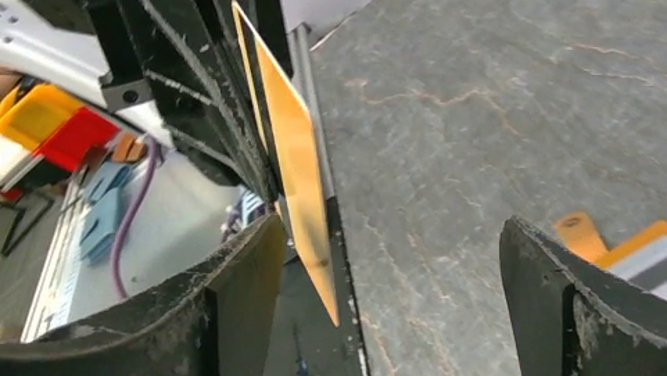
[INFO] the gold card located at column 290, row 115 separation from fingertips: 1.6 inches
